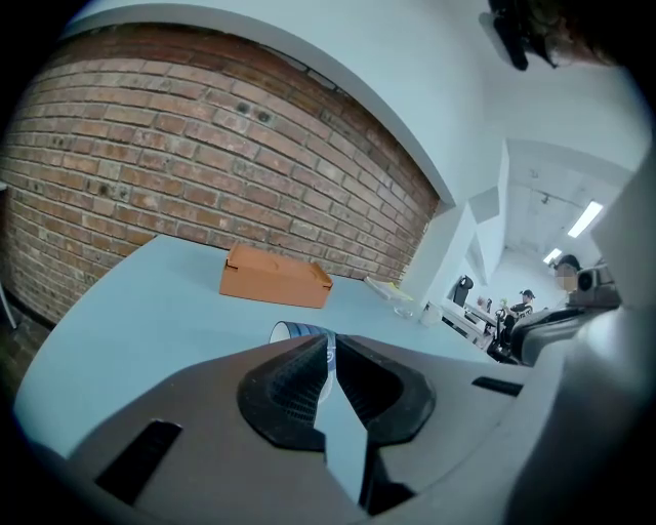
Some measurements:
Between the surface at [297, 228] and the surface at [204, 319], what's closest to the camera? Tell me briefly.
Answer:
That would be the surface at [204, 319].
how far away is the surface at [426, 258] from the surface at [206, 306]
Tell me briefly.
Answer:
Close to 1.064 metres.
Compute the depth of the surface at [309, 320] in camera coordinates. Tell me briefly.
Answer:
It's roughly 0.318 metres from the lens.
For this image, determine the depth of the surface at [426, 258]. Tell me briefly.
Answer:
Depth: 0.884 metres.
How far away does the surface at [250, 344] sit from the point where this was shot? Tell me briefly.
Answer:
I'd estimate 0.202 metres.
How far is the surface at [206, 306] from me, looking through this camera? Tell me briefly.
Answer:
The surface at [206, 306] sits about 0.221 metres away.
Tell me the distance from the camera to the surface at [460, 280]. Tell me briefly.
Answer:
About 1.768 metres.
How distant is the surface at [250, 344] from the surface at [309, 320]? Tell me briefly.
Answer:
I'd say 0.139 metres.
